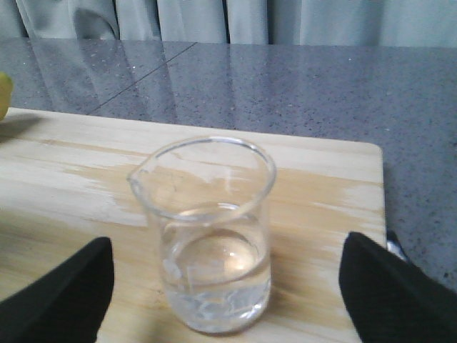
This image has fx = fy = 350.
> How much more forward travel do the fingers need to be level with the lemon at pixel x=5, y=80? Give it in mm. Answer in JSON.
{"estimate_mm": 191}
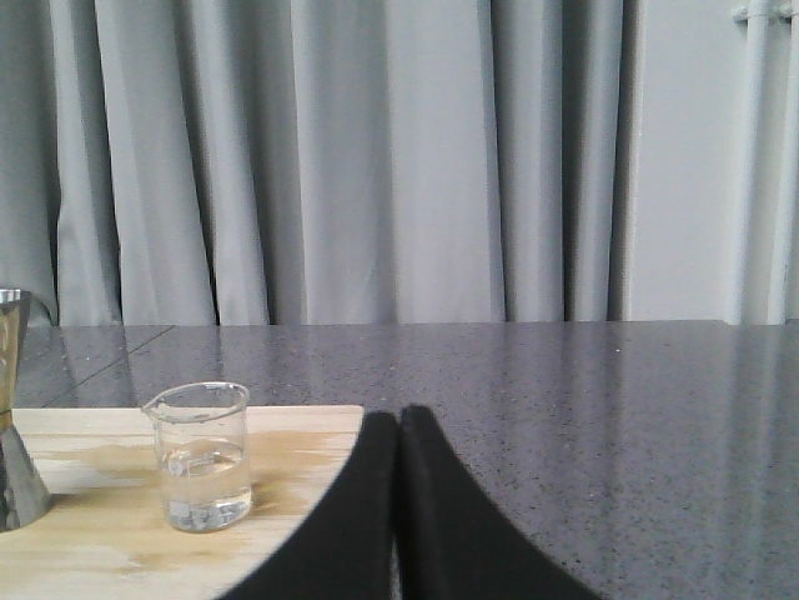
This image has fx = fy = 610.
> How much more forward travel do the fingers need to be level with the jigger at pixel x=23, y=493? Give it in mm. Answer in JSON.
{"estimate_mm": 161}
